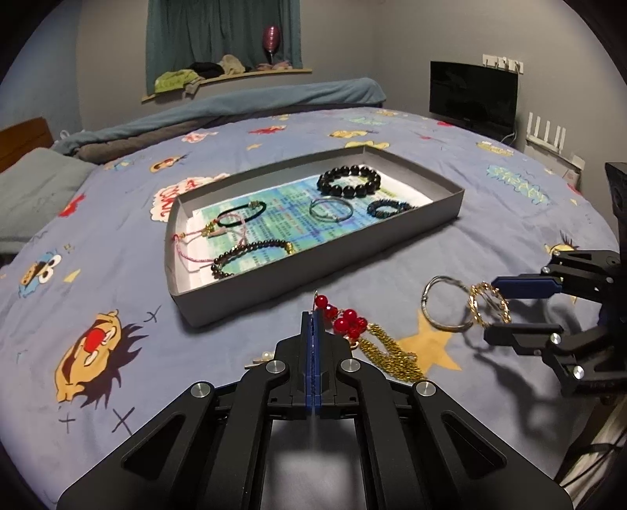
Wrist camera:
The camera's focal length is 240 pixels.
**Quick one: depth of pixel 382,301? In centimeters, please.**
16.2 cm from the camera.

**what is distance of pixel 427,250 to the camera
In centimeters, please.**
About 19.9 cm.

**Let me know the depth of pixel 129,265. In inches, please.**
It's about 8.2 in away.

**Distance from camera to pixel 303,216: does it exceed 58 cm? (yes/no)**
No

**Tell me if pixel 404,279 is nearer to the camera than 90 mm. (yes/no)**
No

